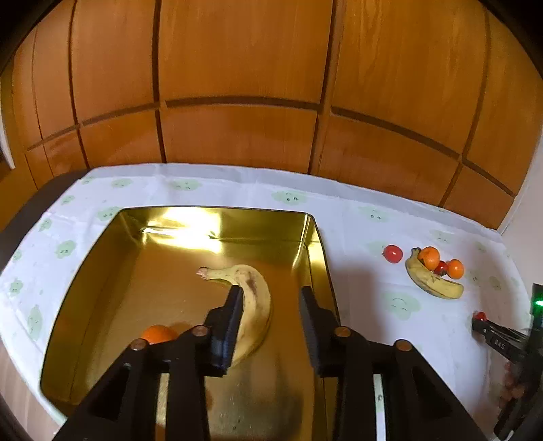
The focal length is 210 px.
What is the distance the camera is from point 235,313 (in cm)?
8.9

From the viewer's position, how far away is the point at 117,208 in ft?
1.065

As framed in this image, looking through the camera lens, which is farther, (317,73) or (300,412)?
(317,73)

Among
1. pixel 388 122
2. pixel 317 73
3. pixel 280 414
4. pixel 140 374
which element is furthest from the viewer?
pixel 388 122

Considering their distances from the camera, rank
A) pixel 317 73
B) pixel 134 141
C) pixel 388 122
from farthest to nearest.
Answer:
pixel 134 141
pixel 388 122
pixel 317 73

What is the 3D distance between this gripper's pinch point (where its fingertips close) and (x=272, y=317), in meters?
0.093

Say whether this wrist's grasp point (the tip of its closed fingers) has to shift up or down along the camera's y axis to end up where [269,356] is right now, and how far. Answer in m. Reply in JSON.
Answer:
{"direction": "down", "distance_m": 0.082}

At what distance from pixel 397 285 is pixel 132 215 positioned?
0.399 m

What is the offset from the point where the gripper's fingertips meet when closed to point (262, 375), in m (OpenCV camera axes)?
(-0.007, 0.096, 0.034)

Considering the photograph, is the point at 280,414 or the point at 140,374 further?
the point at 280,414

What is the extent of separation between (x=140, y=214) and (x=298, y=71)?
37.6 centimetres

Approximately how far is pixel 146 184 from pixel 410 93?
593 mm

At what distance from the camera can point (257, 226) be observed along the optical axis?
270mm

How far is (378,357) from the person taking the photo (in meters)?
0.062

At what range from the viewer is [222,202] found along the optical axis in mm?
348

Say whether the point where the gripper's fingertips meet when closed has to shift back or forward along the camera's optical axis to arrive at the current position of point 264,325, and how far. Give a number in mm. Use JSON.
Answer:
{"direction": "forward", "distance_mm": 50}

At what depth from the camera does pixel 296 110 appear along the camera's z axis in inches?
14.24

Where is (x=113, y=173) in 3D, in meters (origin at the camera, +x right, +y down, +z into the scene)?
(-0.424, -0.171, 0.431)

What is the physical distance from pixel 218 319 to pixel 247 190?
1.060ft

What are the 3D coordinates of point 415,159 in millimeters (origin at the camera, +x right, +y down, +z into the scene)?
(343, -180, 376)

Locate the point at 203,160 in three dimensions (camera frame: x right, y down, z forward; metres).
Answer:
(-0.163, -0.185, 0.469)

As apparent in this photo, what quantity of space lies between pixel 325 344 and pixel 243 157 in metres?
0.451

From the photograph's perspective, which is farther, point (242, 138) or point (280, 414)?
point (242, 138)

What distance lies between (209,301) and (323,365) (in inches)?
6.99

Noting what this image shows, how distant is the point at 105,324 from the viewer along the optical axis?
0.171 meters

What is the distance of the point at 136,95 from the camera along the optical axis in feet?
1.136

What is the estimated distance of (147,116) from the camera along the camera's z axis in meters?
0.389
